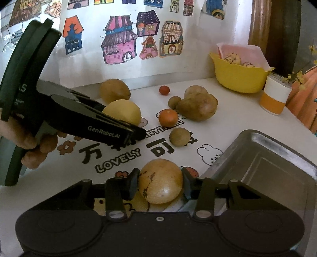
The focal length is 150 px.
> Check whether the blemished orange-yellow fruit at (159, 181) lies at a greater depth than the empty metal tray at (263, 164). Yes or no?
No.
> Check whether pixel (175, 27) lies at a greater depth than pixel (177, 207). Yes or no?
Yes.
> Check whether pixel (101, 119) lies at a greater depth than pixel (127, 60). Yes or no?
No.
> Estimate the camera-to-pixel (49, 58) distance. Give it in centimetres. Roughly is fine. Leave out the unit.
20
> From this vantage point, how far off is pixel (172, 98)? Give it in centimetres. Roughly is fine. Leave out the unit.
29
